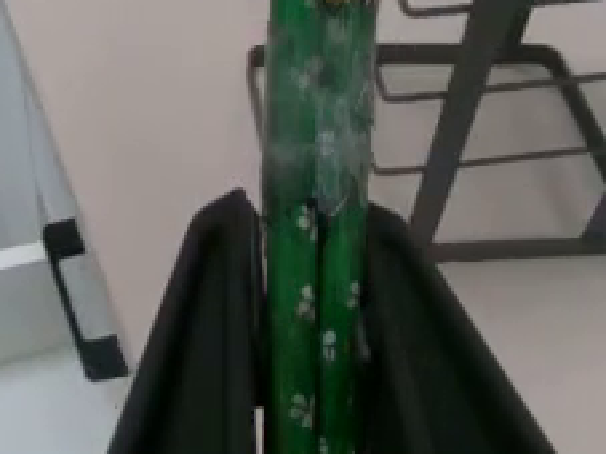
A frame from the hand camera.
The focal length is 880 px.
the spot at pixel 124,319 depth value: 31.5 cm
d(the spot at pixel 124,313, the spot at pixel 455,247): 13.6 cm
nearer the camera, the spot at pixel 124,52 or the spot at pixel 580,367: the spot at pixel 580,367
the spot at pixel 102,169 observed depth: 35.6 cm
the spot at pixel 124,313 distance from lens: 31.5 cm
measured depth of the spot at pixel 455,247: 35.7 cm
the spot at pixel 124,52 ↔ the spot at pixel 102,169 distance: 7.7 cm
